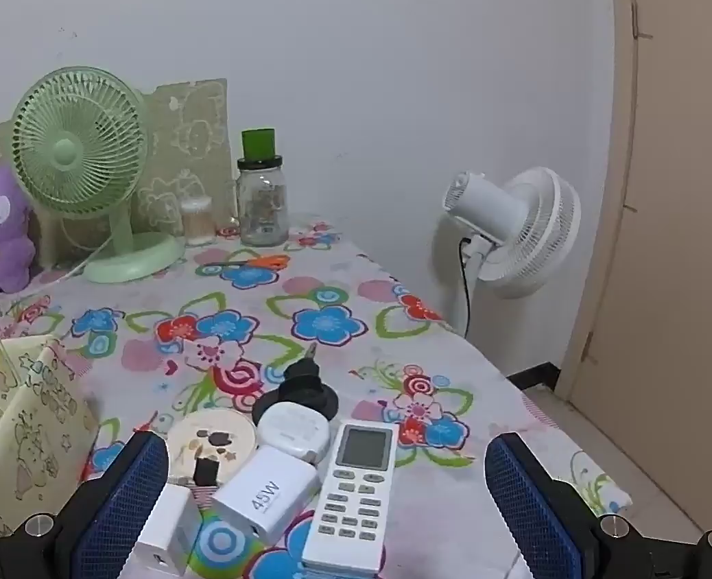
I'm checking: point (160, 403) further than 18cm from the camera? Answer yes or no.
yes

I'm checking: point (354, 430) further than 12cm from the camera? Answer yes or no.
yes

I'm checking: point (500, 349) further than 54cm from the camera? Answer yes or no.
yes

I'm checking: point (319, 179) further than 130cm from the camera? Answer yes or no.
no

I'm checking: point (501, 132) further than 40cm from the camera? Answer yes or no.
yes

